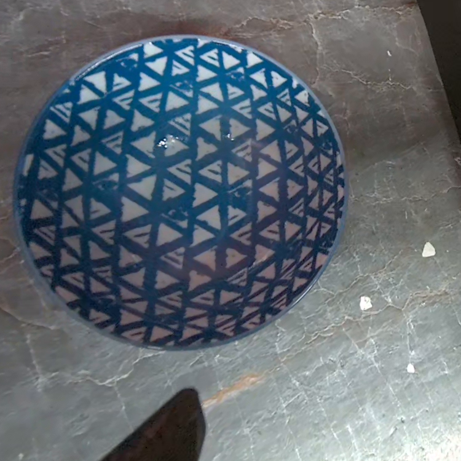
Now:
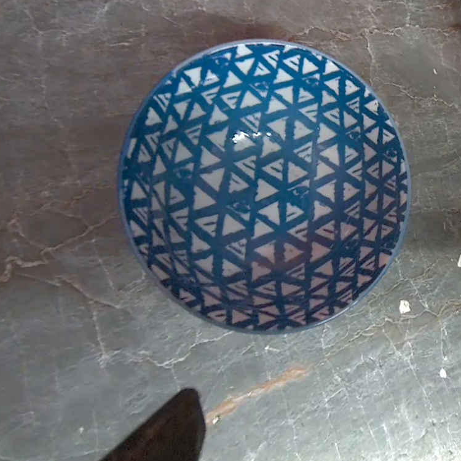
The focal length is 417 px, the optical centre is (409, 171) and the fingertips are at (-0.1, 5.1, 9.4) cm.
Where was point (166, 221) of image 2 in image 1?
[86, 237]
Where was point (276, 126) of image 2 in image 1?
[210, 127]
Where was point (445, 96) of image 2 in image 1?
[402, 79]
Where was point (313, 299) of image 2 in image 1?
[248, 307]
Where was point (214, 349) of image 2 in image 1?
[160, 363]
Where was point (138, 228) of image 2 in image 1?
[41, 249]
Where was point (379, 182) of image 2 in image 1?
[319, 177]
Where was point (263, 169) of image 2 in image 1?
[200, 172]
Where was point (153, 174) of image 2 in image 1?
[63, 189]
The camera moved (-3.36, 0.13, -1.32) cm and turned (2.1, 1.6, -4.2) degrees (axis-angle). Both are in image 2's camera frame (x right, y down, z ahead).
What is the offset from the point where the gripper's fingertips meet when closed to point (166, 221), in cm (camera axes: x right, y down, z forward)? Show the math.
Match in image 1: (86, 237)
Lens distortion: small
Without the rotation = (86, 237) rotated by (-2.1, -1.6, 4.2) degrees = (60, 229)
Shift in x = 60 − 166 = -106 px
Pixels from centre = 60 − 409 = -349 px
Depth = (focal length × move right − pixels from centre × move ahead) ÷ shift = (417 × (-3.36) − (-349) × (-1.32)) ÷ (-106) = (-1401.12 − 460.68) ÷ (-106) = -1861.8 ÷ (-106) = 17.6 cm
Right of the camera = (x − centre x) × depth ÷ focal length = (166 − 409) × 17.6 ÷ 417 = -10.3 cm
Down from the camera = (y − centre y) × depth ÷ focal length = (221 − 171) × 17.6 ÷ 417 = 2.1 cm
Offset = (right, down, depth) − fingertips = (-10.3, 2.1, 17.6) − (-0.1, 5.1, 9.4) = (-10.2, -3.0, 8.2) cm
Between the fingers? no
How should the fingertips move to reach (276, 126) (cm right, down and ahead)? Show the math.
Match in image 1: (210, 127)
Lens distortion: small
Without the rotation = (210, 127) rotated by (-2.1, -1.6, 4.2) degrees = (200, 127)
Shift in x = 200 − 276 = -76 px
Pixels from centre = 200 − 409 = -209 px
Depth = (focal length × move right − pixels from centre × move ahead) ÷ shift = (417 × (-3.36) − (-209) × (-1.32)) ÷ (-76) = (-1401.12 − 275.88) ÷ (-76) = -1677 ÷ (-76) = 22.1 cm
Right of the camera ≈ -7.0 cm
Down from the camera ≈ -2.2 cm
Offset = (right, down, depth) − fingertips = (-7.0, -2.2, 22.1) − (-0.1, 5.1, 9.4) = (-6.9, -7.3, 12.7) cm
Between the fingers? no
